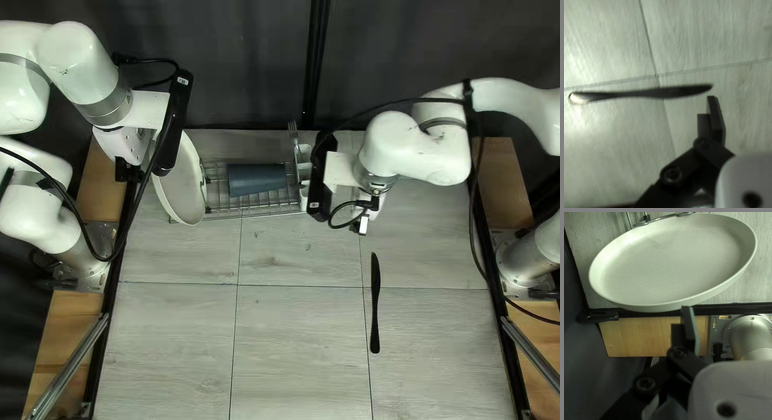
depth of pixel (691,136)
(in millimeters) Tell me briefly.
It's 408 mm away.
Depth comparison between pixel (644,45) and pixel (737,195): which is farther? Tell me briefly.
My answer is pixel (644,45).
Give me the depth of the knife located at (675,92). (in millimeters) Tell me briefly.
Estimated at 360 mm.
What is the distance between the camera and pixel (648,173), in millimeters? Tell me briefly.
464 mm, roughly.
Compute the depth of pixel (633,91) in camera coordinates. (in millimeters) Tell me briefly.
Around 363 mm.
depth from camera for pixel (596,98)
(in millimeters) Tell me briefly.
Roughly 375 mm from the viewpoint.
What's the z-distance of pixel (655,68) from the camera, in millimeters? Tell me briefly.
Roughly 341 mm.
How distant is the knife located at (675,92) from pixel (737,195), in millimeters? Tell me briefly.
roughly 296 mm
